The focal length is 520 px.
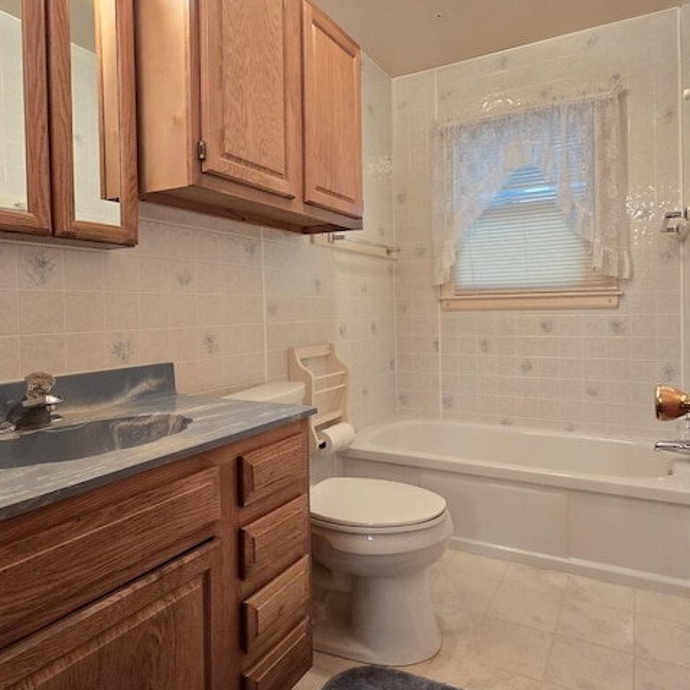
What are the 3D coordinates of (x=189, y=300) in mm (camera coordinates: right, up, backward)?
(-496, 144, -1689)

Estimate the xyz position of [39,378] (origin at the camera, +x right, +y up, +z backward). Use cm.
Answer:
(-69, -7, -120)

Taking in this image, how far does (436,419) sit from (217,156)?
6.94 ft

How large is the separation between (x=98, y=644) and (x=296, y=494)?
588 mm

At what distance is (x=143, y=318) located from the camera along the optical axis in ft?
5.05

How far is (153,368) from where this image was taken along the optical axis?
1.56 meters

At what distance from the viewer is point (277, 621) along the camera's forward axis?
132 centimetres

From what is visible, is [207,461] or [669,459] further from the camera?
[669,459]

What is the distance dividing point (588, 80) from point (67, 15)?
2.36 metres

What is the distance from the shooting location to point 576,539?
2.17 metres

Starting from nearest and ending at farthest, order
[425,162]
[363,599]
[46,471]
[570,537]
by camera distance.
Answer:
[46,471]
[363,599]
[570,537]
[425,162]

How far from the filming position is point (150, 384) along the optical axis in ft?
5.07

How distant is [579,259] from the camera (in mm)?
2621

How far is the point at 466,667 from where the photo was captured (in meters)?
1.63

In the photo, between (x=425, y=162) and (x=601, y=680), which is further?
(x=425, y=162)

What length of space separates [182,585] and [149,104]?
1143 mm

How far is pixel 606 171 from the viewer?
8.16 ft

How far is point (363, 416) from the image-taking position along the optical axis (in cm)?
284

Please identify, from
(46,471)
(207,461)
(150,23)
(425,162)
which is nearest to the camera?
(46,471)

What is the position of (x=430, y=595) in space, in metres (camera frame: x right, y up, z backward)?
(0.33, -0.96, -2.05)

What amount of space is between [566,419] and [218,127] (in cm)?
222

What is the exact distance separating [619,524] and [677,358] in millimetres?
890

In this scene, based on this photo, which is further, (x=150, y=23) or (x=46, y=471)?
(x=150, y=23)
